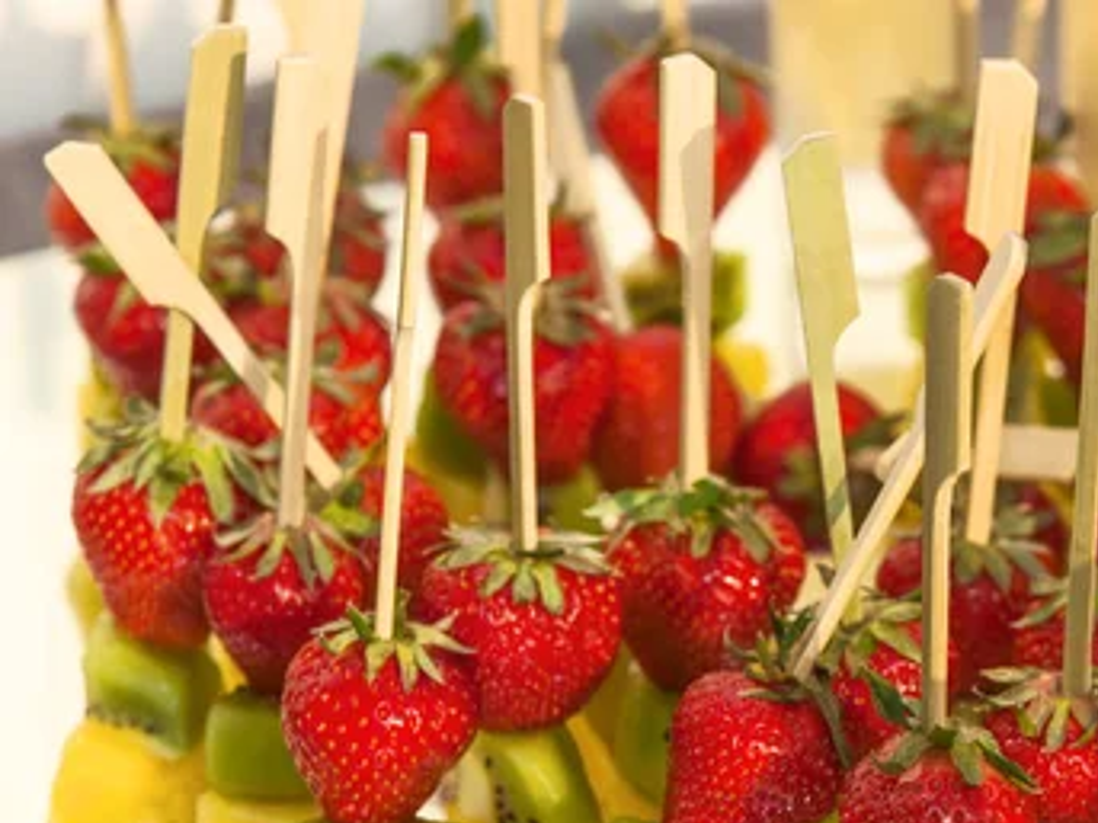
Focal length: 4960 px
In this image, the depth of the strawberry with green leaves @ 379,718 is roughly 75 cm.
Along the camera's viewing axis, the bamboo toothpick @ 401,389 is 74 cm out.
